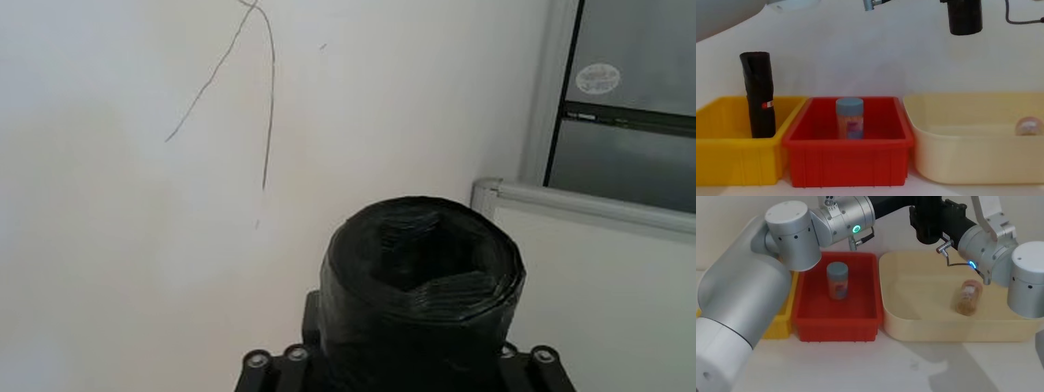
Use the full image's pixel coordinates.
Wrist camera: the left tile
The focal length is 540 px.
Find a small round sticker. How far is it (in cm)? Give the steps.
Location: (598, 81)
Endpoints: (575, 79), (619, 79)
Span in the image = 619 - 575 = 44 px
True span ≈ 7.7 cm
Distance from the camera = focal length * true span / span in the image = 540 * 7.7 / 44 = 94.5 cm
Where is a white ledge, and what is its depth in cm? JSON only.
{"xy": [657, 216], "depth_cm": 68.5}
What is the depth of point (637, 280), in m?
0.72
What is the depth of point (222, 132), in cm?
29.0
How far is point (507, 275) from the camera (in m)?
0.13
